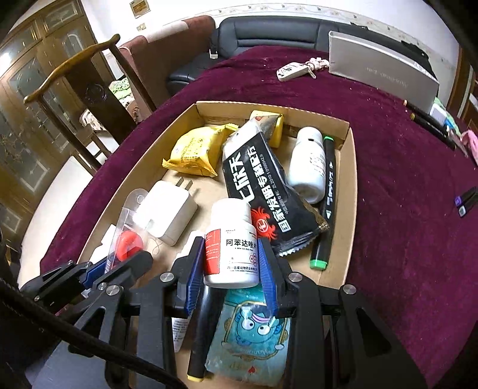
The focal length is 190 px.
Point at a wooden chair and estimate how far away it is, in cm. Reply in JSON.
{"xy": [90, 90], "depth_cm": 43.4}
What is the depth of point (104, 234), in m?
0.152
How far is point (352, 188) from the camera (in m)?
0.127
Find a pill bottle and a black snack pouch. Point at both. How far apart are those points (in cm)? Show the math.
Pill bottle: at (231, 245), depth ≈ 10.2 cm
Black snack pouch: at (263, 191), depth ≈ 12.9 cm
Offset in the image plane ≈ 3.9 cm
Depth offset = 12.9 − 10.2 = 2.7 cm
Distance = √(offset in the image plane² + depth offset²) = √(3.9² + 2.7²) = 4.7 cm
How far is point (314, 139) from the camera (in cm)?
16.0
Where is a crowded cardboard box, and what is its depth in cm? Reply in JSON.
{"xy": [352, 168], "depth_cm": 13.5}
